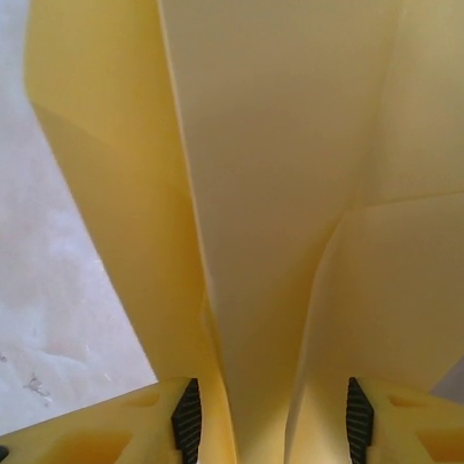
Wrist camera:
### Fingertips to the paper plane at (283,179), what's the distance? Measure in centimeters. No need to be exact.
~5 cm

